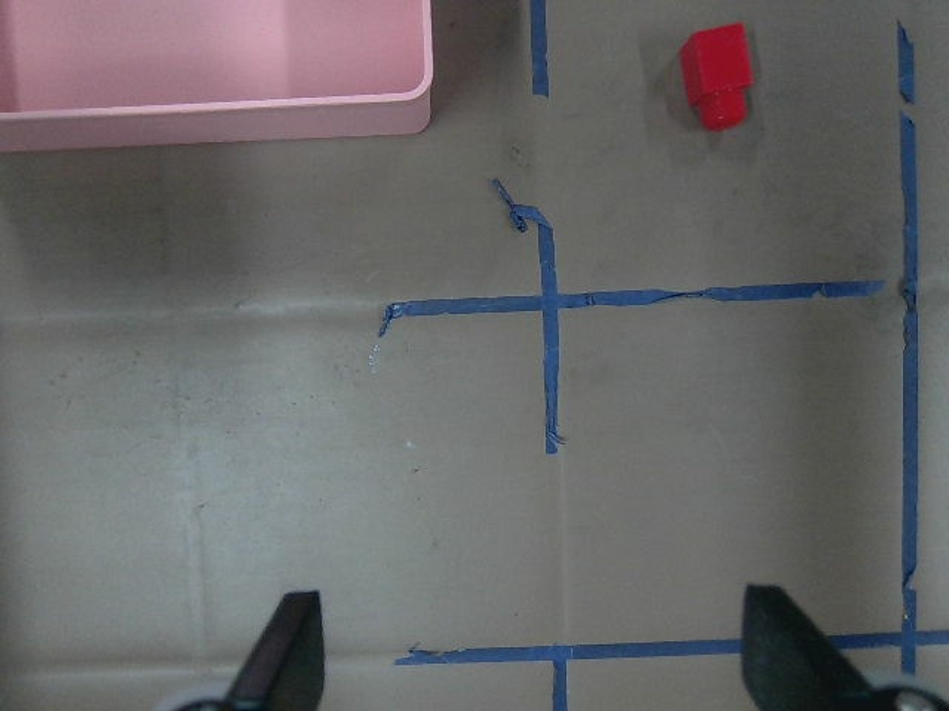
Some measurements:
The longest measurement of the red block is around 5.8 cm.
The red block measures 3.9 cm across.
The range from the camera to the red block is 41.5 cm.
